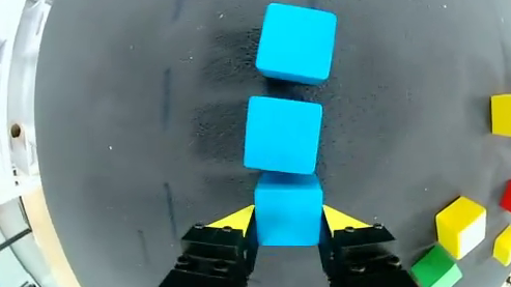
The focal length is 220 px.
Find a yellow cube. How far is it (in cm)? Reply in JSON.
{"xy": [460, 222], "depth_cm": 10.1}
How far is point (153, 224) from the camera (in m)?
0.123
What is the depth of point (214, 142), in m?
0.118
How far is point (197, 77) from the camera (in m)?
0.115
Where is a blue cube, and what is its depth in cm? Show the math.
Location: (294, 53)
Endpoints: (260, 38), (333, 50)
Apparent span = sqrt((333 - 260)**2 + (50 - 38)**2) = 74 px
True span ~ 3.0 cm
Depth = focal length * true span / apparent span = 220 * 3.0 / 74 = 8.9 cm
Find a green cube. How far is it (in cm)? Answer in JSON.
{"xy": [435, 271], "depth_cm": 10.6}
